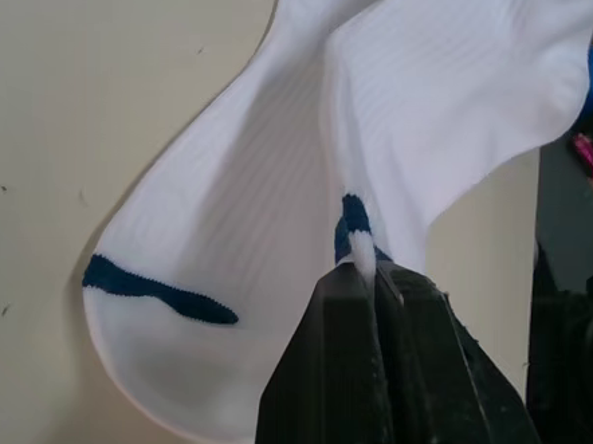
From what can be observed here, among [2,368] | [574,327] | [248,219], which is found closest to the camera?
[2,368]

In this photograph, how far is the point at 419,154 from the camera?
0.567 feet

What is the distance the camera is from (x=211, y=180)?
0.158 meters

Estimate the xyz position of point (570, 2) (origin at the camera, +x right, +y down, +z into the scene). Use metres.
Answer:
(0.098, -0.079, 0.184)

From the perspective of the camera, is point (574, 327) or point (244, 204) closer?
point (244, 204)

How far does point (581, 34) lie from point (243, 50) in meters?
0.123

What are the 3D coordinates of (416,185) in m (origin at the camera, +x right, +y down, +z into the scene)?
(0.039, -0.012, 0.172)

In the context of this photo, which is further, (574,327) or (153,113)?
(574,327)

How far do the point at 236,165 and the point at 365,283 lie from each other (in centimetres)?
8.8

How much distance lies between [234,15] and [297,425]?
0.173 meters

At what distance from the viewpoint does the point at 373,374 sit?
0.207 feet

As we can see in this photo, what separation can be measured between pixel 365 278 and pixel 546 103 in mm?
134

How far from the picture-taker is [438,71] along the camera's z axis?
0.591 ft

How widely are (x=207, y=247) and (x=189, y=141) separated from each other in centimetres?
3.3

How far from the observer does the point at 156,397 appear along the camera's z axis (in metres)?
0.123

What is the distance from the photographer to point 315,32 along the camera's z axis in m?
0.213

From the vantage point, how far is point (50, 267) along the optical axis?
0.410ft

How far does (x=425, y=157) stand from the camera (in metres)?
0.175

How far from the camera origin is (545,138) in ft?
0.619

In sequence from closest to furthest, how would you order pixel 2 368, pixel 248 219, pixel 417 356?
pixel 417 356 → pixel 2 368 → pixel 248 219

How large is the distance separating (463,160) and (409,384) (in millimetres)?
137

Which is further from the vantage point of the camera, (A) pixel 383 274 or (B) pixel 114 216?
(B) pixel 114 216

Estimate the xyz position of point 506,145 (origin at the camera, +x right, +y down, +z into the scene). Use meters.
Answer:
(0.077, -0.028, 0.191)
